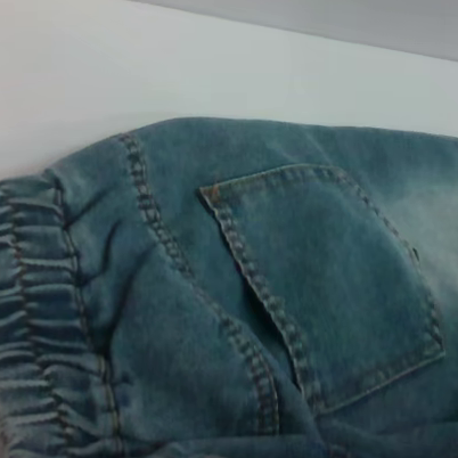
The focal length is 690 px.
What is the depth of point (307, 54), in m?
0.475
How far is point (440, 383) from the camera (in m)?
0.350
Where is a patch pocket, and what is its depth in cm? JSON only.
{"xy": [330, 269], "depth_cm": 34.7}
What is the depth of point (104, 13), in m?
0.390
